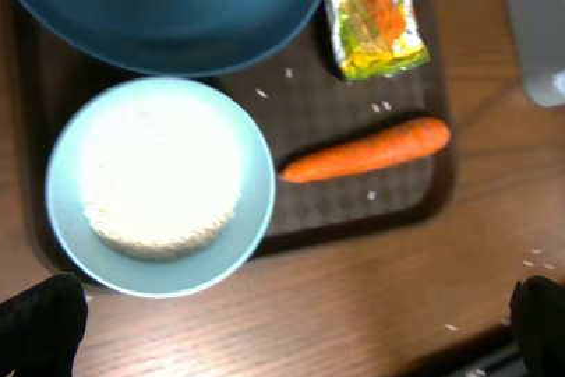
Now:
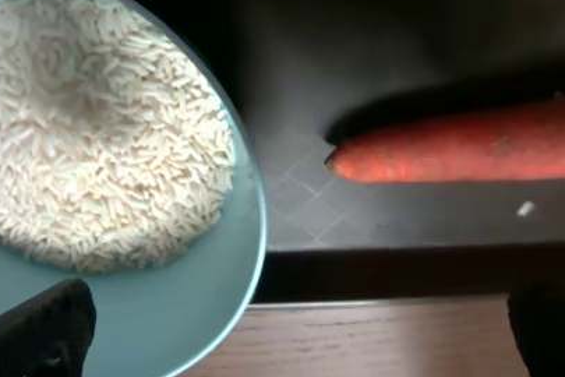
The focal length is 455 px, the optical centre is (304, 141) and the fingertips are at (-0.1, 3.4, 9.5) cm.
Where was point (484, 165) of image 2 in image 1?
[347, 163]
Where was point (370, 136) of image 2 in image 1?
[298, 159]
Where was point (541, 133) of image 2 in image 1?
[363, 146]
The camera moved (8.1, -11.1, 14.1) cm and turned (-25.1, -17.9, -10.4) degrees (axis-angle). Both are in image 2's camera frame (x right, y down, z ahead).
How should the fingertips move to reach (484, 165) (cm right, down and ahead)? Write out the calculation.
In image 1: (347, 163)
Lens distortion: small
Corrected for the turn = (347, 163) rotated by (25.1, 17.9, 10.4) degrees = (526, -30)
Disparity in y = -30 - 165 = -195 px
Pixels from centre = -30 - 141 = -171 px
Depth = (focal length · move down - pixels from centre · move ahead) / disparity = (455 · (-11.1) - (-171) · 14.1) / (-195) = (-5050.5 - (-2411.1)) / (-195) = -2639.4 / (-195) = 13.5 cm
Right of the camera = (x - centre x) · depth / focal length = (484 - 304) · 13.5 / 455 = 5.3 cm
Down from the camera = (y - centre y) · depth / focal length = (165 - 141) · 13.5 / 455 = 0.7 cm
Offset = (right, down, depth) - fingertips = (5.3, 0.7, 13.5) - (-0.1, 3.4, 9.5) = (5.4, -2.7, 4.0) cm
Between the fingers? no
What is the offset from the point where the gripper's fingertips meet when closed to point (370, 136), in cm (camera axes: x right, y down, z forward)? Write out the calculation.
In image 1: (298, 159)
Lens distortion: small
Corrected for the turn = (298, 159) rotated by (25.1, 17.9, 10.4) degrees = (468, -43)
Disparity in y = -43 - 136 = -179 px
Pixels from centre = -43 - 141 = -184 px
Depth = (focal length · move down - pixels from centre · move ahead) / disparity = (455 · (-11.1) - (-184) · 14.1) / (-179) = (-5050.5 - (-2594.4)) / (-179) = -2456.1 / (-179) = 13.7 cm
Right of the camera = (x - centre x) · depth / focal length = (370 - 304) · 13.7 / 455 = 2.0 cm
Down from the camera = (y - centre y) · depth / focal length = (136 - 141) · 13.7 / 455 = -0.2 cm
Offset = (right, down, depth) - fingertips = (2.0, -0.2, 13.7) - (-0.1, 3.4, 9.5) = (2.1, -3.6, 4.2) cm
Between the fingers? no
